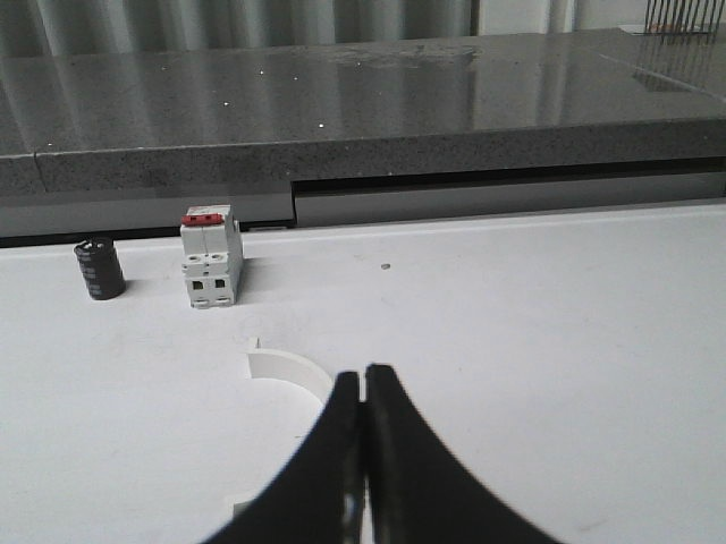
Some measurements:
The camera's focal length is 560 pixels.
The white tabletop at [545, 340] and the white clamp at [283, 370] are 19.0 cm apart.
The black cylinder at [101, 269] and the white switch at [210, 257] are 9.8 cm apart.
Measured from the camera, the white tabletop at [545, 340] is 40.9 cm away.
